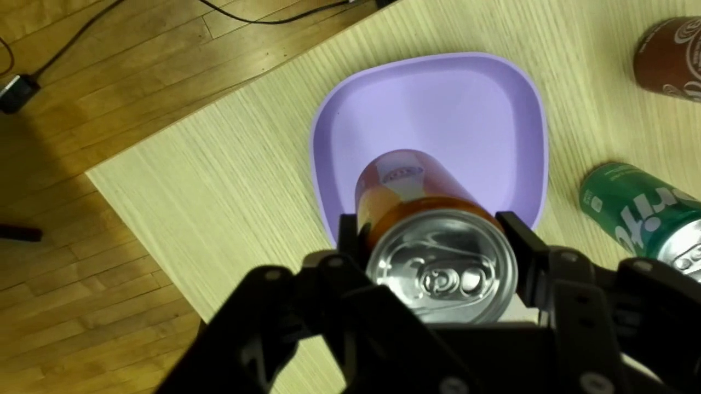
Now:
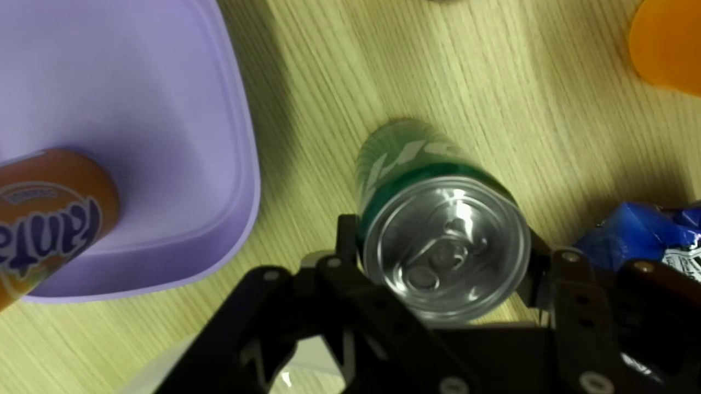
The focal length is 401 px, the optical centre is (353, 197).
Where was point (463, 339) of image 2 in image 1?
on the gripper
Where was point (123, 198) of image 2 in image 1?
hidden
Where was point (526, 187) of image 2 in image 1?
hidden
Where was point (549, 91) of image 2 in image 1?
out of view
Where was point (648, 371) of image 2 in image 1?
on the gripper
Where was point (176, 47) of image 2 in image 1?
[479, 142]
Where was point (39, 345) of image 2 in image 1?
hidden
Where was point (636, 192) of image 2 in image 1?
out of view
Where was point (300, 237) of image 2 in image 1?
hidden
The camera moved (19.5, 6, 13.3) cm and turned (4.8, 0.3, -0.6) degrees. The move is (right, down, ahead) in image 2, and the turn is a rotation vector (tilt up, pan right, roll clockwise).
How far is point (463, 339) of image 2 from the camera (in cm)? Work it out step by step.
Match in image 1: it moves with the camera, so can't triangulate
Estimated depth ≈ 9.3 cm
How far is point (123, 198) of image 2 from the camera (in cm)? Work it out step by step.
Match in image 1: hidden, so can't triangulate
Estimated depth ≈ 22.7 cm
